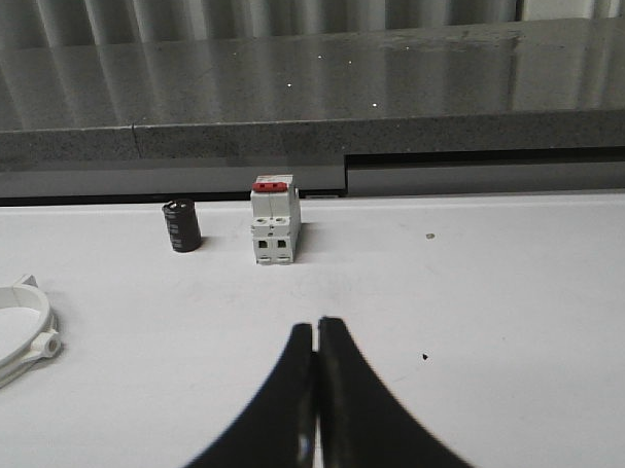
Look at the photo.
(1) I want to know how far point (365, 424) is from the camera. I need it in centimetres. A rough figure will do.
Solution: 7
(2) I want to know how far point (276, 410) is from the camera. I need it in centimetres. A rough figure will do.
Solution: 8
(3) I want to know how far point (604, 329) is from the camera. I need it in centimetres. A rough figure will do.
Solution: 37
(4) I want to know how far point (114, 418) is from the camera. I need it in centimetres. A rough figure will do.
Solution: 33
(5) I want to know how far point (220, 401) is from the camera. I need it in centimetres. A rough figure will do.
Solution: 34
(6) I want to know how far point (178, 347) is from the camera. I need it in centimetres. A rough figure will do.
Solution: 38
